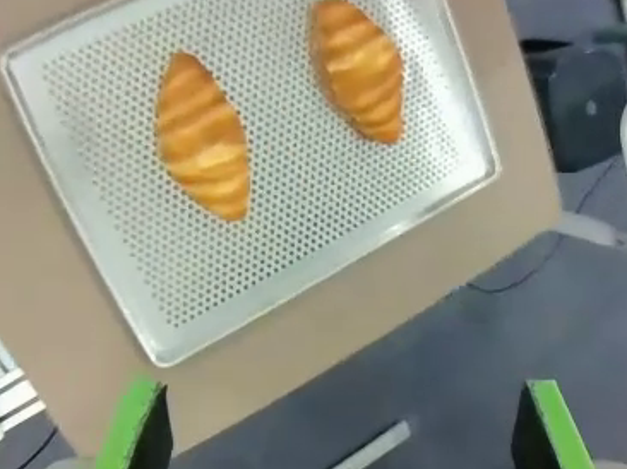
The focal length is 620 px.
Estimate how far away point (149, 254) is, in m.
0.523
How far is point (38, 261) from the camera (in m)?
0.484
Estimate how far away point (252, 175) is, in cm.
55.2
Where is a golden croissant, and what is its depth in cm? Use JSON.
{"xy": [199, 130], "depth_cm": 47.9}
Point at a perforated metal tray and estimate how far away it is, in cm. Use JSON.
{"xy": [189, 276], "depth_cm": 54.2}
